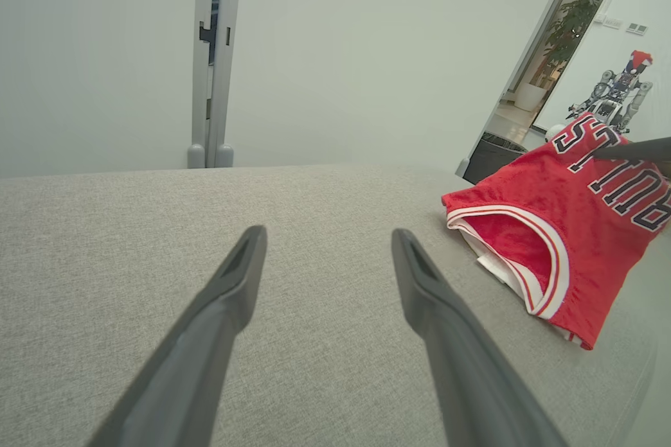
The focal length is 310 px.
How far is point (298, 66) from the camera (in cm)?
76.0
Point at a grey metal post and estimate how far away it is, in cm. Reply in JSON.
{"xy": [222, 86], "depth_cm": 70.8}
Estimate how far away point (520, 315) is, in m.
0.334
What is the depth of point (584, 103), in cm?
295.9
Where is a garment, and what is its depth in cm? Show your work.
Position in the image: (557, 238)
Endpoints: (506, 282), (635, 161)
Size in the image = sqrt((635 - 506)^2 + (282 - 161)^2) = 177 px
Real size ≈ 18.6 cm
Depth = focal length * real size / size in the image = 310 * 18.6 / 177 = 32.6 cm
